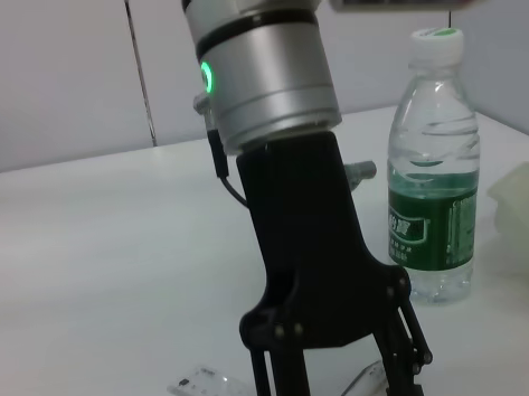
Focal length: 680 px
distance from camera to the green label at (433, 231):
45 centimetres
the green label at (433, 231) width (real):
6 centimetres
